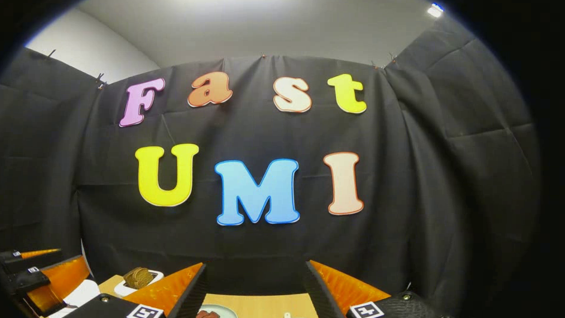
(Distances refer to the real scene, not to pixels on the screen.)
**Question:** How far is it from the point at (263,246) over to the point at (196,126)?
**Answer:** About 67.3cm

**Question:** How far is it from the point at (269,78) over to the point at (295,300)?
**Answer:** About 118.0cm

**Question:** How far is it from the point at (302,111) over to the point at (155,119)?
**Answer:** About 72.6cm

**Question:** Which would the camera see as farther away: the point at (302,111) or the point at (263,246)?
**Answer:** The point at (302,111)

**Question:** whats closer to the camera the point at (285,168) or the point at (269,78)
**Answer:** The point at (285,168)

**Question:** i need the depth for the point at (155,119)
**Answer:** About 79.4cm

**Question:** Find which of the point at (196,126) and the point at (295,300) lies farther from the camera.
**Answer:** The point at (196,126)

